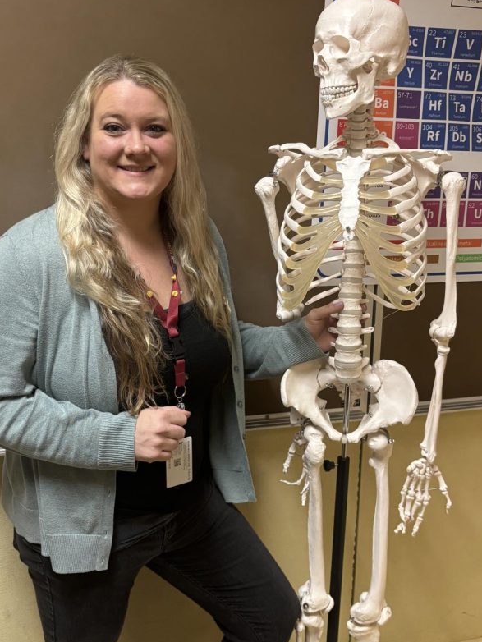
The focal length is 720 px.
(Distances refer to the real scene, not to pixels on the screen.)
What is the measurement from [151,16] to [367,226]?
0.71 m

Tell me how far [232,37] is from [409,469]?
106 centimetres

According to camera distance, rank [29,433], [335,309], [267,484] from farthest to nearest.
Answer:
[267,484] > [335,309] > [29,433]

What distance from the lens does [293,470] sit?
79.5 inches

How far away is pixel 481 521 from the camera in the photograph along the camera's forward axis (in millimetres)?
2245

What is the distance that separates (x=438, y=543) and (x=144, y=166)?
1.51m

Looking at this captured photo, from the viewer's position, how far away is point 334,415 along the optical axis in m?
1.98

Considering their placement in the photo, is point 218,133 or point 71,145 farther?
point 218,133

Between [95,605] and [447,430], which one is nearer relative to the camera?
[95,605]

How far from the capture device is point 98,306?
1354 mm

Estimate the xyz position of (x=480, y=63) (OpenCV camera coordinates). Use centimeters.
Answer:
(62, -67, 187)

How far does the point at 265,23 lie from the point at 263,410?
0.96 m

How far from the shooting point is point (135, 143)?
1.33 metres

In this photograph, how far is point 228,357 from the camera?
1538 mm

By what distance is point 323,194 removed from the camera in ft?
4.55

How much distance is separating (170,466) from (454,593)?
4.16 ft

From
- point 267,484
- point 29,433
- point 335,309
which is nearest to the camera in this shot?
point 29,433

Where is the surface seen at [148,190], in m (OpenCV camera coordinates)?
(-0.18, -0.25, 1.37)

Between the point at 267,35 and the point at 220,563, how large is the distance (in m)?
1.24

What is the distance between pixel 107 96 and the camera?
1.35 m

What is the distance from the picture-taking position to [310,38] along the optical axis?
1734 mm

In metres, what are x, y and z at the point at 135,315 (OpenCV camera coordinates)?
(-0.20, -0.01, 1.36)
